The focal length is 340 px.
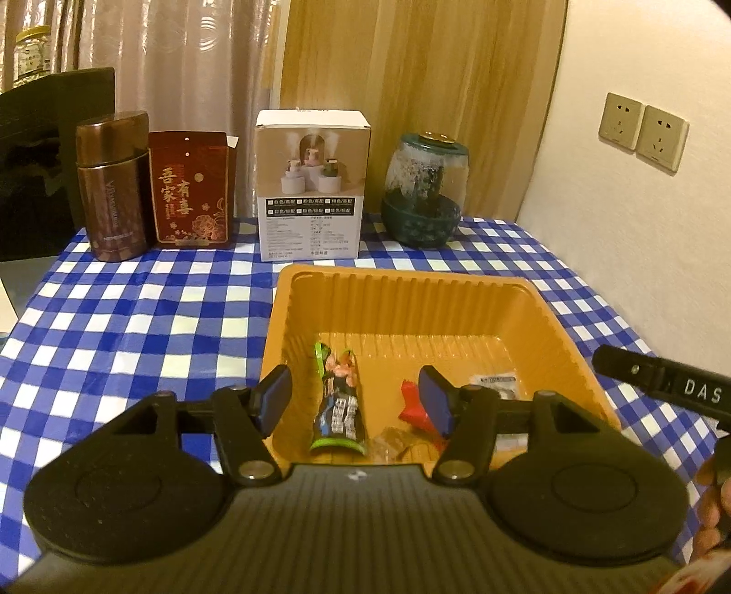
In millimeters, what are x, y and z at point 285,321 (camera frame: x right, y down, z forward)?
(-56, 26, 264)

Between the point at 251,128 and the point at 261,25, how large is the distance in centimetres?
43.0

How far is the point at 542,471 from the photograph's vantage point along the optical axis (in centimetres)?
5.4

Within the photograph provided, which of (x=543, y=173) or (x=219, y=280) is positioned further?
(x=543, y=173)

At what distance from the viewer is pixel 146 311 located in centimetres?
33.1

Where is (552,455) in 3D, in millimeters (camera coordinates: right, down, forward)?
(42, 36, 57)

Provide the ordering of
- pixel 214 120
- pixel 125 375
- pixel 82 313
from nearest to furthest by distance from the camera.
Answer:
pixel 125 375
pixel 82 313
pixel 214 120

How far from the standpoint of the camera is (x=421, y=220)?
1.579 feet

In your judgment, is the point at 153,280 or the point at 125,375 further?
the point at 153,280

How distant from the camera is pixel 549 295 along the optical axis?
1.525ft

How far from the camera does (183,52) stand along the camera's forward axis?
95.9 cm

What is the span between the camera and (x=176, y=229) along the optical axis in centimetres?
42.1

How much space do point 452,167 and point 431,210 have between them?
7.0cm

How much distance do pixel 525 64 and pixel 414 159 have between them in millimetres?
338

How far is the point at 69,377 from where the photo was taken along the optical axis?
9.26 inches

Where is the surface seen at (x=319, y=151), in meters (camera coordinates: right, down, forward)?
(-0.043, -0.160, 0.374)

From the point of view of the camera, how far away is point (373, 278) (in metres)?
0.334

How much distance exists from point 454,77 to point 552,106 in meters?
0.240

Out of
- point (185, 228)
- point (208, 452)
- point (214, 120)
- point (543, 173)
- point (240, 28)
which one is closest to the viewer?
point (208, 452)

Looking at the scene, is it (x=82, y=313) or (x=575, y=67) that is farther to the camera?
(x=575, y=67)

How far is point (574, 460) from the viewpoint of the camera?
0.177 feet

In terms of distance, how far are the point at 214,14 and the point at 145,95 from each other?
1.359 feet

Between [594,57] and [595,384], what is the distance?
57.9 cm
